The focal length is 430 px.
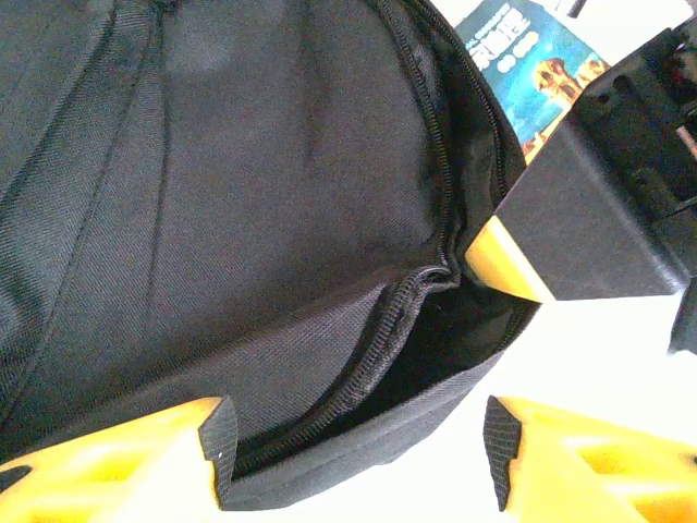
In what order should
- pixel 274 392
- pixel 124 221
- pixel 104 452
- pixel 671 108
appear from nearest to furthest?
pixel 104 452 < pixel 671 108 < pixel 274 392 < pixel 124 221

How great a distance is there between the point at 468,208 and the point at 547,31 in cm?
25.3

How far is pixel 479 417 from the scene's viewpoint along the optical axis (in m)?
0.297

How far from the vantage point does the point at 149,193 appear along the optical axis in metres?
0.205

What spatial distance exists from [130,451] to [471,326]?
0.460ft

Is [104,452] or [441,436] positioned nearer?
[104,452]

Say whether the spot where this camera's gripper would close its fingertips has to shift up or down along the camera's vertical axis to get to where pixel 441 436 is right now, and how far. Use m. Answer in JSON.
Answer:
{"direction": "down", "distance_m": 0.086}

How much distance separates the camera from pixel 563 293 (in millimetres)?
136

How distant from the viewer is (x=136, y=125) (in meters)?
0.212

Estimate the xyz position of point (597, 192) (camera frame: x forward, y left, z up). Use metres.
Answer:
(0.118, -0.069, 0.020)

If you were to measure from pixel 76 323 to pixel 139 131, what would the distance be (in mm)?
97

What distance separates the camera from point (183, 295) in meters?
0.194

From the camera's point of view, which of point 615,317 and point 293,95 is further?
point 615,317

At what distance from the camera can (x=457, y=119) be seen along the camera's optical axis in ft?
0.626

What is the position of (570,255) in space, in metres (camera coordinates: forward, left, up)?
(0.130, -0.067, 0.002)

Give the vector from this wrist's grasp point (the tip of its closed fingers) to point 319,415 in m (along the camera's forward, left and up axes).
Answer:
(0.036, 0.012, -0.013)

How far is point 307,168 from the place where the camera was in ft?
0.712

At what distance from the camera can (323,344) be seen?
13.1cm

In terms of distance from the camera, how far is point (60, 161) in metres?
0.198

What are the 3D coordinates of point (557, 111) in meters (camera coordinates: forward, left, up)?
(0.336, -0.163, 0.120)

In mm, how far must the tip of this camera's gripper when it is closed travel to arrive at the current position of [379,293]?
46

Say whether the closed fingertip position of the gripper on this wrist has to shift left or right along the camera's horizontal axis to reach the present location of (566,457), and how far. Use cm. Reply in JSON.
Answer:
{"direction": "right", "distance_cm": 3.1}

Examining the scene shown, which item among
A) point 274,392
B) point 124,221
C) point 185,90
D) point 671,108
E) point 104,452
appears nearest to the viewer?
point 104,452

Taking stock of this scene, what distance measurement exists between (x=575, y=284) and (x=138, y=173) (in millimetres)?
196

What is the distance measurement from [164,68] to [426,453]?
287mm

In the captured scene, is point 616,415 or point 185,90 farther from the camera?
point 616,415

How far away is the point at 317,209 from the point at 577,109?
0.409 ft
